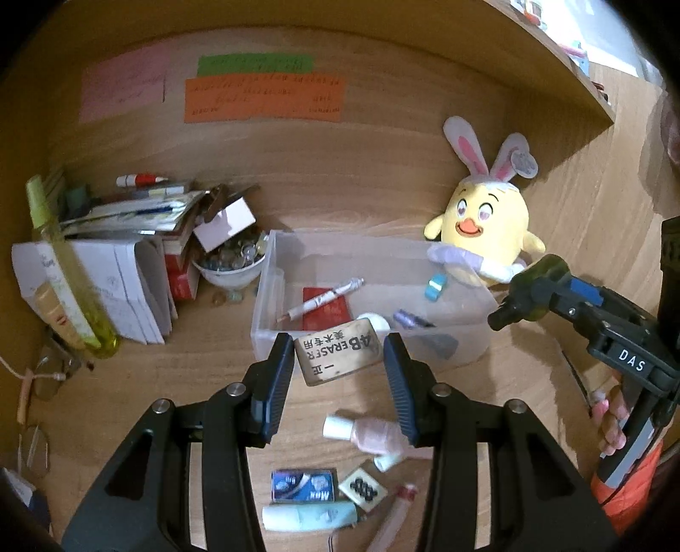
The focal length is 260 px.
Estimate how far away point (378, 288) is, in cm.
37.4
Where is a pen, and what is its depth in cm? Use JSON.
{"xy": [321, 300], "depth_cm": 31.1}
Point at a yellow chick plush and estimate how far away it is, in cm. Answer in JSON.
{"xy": [485, 229], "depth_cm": 33.3}
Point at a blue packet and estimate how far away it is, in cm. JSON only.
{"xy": [304, 484], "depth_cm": 15.7}
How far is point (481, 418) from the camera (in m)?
0.065
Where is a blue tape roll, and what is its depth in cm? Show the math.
Position in the image: (435, 291)
Edge pixels: (428, 299), (442, 273)
Size in pixels = √((442 − 428)² + (299 − 273)²) = 30 px
Real size ≈ 4.1 cm
Depth = focal length × real size / size in pixels = 260 × 4.1 / 30 = 35.5 cm
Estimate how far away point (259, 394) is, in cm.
7.3
